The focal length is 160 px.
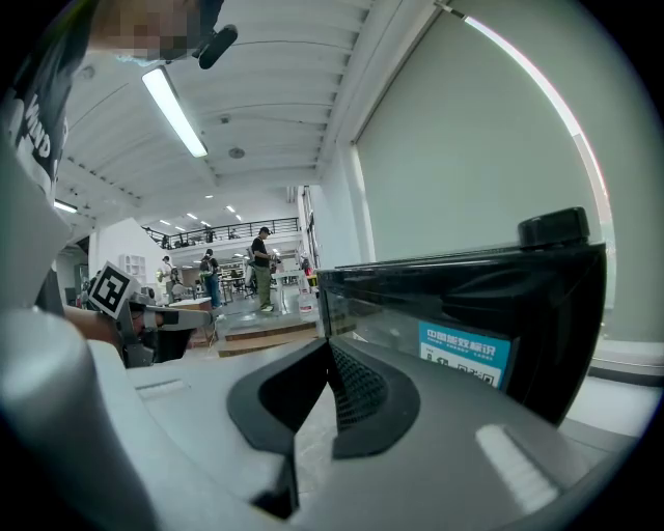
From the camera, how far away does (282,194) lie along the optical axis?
16.461 feet

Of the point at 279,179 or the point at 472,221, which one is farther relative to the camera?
the point at 279,179

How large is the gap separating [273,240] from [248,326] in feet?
11.093

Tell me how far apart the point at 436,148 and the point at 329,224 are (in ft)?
6.523

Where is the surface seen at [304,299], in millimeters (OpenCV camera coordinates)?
(-402, 605, 2485)

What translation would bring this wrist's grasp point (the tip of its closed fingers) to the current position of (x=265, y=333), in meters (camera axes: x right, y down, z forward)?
(-0.966, 1.034, 2.059)

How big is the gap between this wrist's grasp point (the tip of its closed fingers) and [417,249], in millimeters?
1254

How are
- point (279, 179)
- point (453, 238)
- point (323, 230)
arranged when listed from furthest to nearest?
point (323, 230)
point (279, 179)
point (453, 238)

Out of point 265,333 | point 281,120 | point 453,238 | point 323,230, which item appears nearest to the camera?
point 453,238

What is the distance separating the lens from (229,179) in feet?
7.657

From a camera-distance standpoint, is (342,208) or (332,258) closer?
(342,208)

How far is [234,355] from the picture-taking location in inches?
69.60

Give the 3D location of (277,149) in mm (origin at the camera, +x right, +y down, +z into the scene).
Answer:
(-783, -1699, 2022)

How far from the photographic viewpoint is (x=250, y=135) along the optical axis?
1607 mm

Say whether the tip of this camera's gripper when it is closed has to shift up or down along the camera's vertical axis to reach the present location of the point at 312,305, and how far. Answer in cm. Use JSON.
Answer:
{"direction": "down", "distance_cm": 64.9}

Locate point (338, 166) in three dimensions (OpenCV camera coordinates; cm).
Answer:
(12.4, -125.3, 187.4)

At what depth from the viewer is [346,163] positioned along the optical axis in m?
1.725

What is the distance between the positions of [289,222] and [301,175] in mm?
2844

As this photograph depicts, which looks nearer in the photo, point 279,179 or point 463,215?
point 463,215

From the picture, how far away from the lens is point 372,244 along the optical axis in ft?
5.649

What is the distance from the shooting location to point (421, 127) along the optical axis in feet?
2.673

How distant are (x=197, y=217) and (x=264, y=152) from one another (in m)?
4.085

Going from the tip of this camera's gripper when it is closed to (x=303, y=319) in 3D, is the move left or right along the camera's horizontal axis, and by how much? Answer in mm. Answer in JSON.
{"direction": "left", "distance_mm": 410}

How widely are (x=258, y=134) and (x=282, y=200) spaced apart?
3518mm

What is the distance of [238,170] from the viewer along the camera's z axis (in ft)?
7.409

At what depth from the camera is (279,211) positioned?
509.0cm

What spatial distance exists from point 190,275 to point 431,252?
705.0 centimetres
